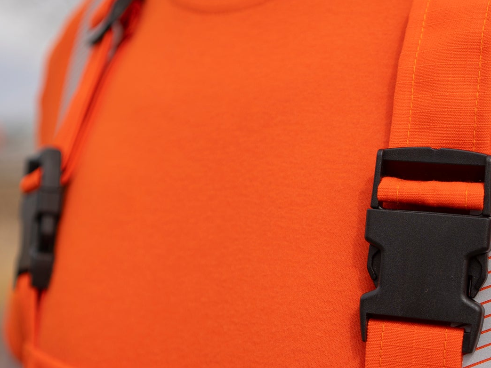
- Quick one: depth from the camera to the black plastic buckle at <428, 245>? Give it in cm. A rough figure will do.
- 36 cm
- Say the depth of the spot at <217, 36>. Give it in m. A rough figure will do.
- 0.46 m
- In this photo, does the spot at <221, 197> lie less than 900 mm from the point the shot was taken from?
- yes
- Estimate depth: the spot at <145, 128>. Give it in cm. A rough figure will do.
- 47 cm
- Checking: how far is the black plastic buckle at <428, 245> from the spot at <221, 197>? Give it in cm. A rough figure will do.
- 11 cm
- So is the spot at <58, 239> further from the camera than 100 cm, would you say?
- no
